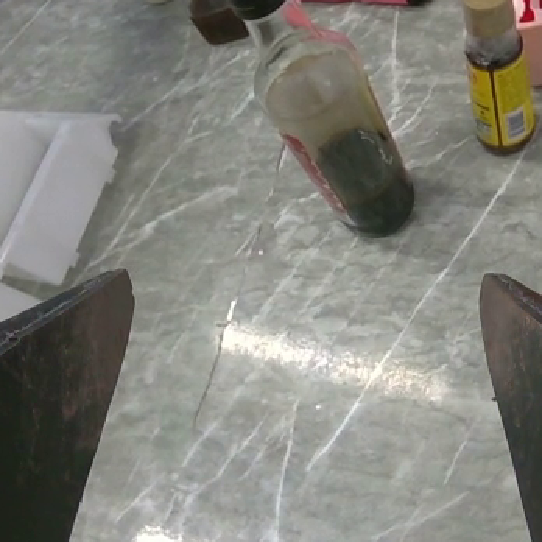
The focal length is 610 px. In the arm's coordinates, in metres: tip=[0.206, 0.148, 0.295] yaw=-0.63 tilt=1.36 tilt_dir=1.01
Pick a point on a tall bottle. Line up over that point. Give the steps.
Tall bottle: pixel (313, 84)
Going straight down, the gripper lands at: (471, 438)
Gap right in the picture: about -0.043 m
Gap up in the picture: about 0.163 m
Picture right, in the arm's axes = (cos(yaw), sin(yaw)) = (cos(-0.63), sin(-0.63)) = (0.808, -0.589)
Picture up, in the arm's axes = (-sin(yaw), cos(yaw)) = (0.589, 0.808)
Move = gap right * picture right + gap up * picture up = -0.043 * (0.808, -0.589) + 0.163 * (0.589, 0.808) = (0.061, 0.157) m
Target = tip + move = (0.206, 0.148) + (0.061, 0.157) = (0.267, 0.305) m
Distance to move = sqrt(0.061^2 + 0.157^2) = 0.168 m
Already lined up (within 0.02 m)? 0.168 >= 0.02, so no
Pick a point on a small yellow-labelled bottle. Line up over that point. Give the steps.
Small yellow-labelled bottle: pixel (496, 61)
Going straight down, the gripper lands at: (471, 438)
Gap right in the picture: about 0.052 m
Gap up in the picture: about 0.214 m
Picture right, in the arm's axes = (cos(yaw), sin(yaw)) = (cos(-0.63), sin(-0.63)) = (0.808, -0.589)
Picture up, in the arm's axes = (-sin(yaw), cos(yaw)) = (0.589, 0.808)
Move = gap right * picture right + gap up * picture up = 0.052 * (0.808, -0.589) + 0.214 * (0.589, 0.808) = (0.168, 0.142) m
Target = tip + move = (0.206, 0.148) + (0.168, 0.142) = (0.374, 0.290) m
Distance to move = sqrt(0.168^2 + 0.142^2) = 0.220 m
Already lined up (within 0.02 m)? 0.220 >= 0.02, so no
